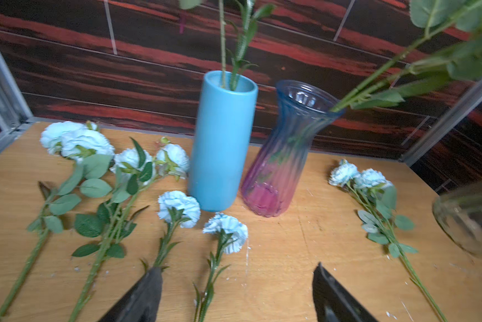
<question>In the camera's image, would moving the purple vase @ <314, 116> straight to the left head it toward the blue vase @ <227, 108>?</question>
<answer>yes</answer>
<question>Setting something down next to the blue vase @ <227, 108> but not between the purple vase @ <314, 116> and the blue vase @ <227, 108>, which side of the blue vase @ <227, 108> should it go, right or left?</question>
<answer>left</answer>
